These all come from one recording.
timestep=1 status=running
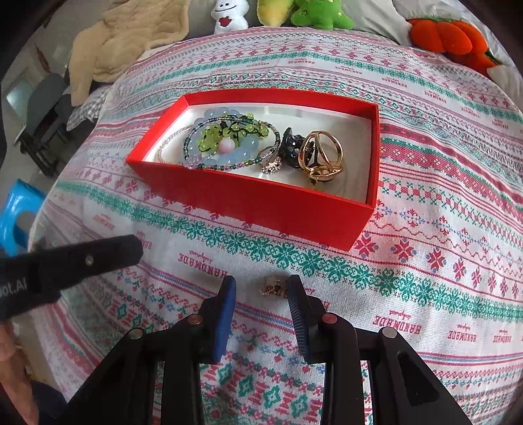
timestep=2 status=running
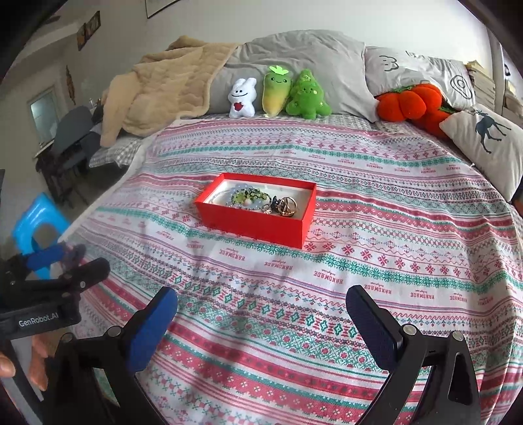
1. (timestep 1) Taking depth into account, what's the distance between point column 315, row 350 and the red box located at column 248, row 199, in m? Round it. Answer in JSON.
{"result_m": 0.09}
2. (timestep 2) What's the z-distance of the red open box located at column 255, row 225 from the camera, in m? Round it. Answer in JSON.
{"result_m": 0.30}
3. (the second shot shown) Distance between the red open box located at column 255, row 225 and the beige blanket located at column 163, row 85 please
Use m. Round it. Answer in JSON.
{"result_m": 1.07}
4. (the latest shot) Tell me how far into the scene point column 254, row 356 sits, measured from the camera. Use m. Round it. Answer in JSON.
{"result_m": 0.18}
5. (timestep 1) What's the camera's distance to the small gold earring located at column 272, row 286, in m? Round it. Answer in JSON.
{"result_m": 0.12}
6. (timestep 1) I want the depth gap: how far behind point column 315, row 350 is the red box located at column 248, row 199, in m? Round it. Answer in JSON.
{"result_m": 0.05}
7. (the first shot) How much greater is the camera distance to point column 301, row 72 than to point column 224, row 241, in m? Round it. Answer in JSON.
{"result_m": 0.09}
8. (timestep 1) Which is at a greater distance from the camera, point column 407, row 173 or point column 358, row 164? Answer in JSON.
{"result": "point column 407, row 173"}
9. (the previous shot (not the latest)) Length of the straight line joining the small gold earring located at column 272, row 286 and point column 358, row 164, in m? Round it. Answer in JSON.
{"result_m": 0.09}
